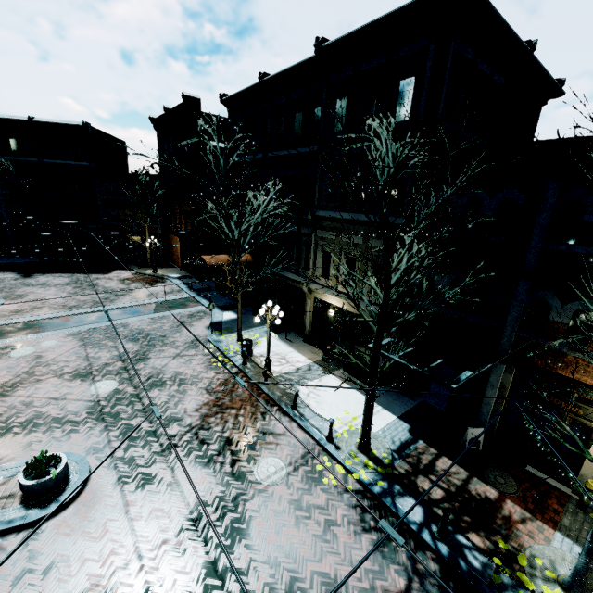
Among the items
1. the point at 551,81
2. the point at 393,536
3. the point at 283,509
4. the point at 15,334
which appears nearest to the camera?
the point at 393,536

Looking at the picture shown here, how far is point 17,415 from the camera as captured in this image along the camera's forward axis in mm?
10742

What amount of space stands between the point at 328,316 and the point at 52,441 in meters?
12.0

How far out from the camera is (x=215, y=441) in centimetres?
1015

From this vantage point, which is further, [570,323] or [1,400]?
[1,400]

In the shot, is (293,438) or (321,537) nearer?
(321,537)

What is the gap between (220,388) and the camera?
13.0 metres

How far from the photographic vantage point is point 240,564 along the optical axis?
679cm

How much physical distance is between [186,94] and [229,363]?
21735 mm

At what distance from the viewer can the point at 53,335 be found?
54.5 ft

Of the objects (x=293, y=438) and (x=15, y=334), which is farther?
(x=15, y=334)

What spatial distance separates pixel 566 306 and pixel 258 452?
1022 centimetres

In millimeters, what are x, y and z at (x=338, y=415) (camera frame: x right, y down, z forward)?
(1643, 4640, 11555)

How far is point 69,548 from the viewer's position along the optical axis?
688cm

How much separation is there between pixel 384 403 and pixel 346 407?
166 cm

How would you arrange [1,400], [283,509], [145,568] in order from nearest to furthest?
1. [145,568]
2. [283,509]
3. [1,400]

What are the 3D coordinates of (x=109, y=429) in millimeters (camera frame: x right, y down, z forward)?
(-6538, 4656, 10383)

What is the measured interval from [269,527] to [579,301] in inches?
404

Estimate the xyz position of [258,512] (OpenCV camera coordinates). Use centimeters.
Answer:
(-100, 579, 793)

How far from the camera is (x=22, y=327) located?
17.3 meters

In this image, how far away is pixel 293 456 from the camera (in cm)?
976

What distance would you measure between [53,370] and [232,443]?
967 cm

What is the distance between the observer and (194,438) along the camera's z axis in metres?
10.2
